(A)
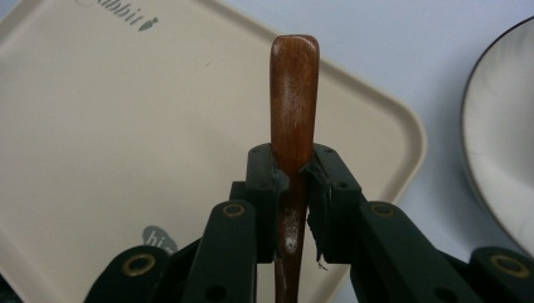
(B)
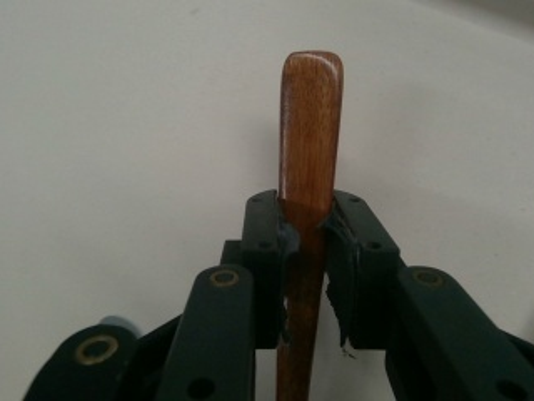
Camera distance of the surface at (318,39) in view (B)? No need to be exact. 6 inches
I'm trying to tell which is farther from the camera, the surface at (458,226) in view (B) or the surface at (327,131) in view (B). The surface at (458,226) in view (B)
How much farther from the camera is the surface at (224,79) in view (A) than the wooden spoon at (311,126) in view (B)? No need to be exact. 6 inches
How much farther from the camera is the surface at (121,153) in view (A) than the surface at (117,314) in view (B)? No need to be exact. 3 inches
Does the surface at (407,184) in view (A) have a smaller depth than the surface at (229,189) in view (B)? No
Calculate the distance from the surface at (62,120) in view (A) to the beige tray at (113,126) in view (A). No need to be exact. 2 inches
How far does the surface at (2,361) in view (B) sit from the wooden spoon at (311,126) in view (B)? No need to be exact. 7 inches
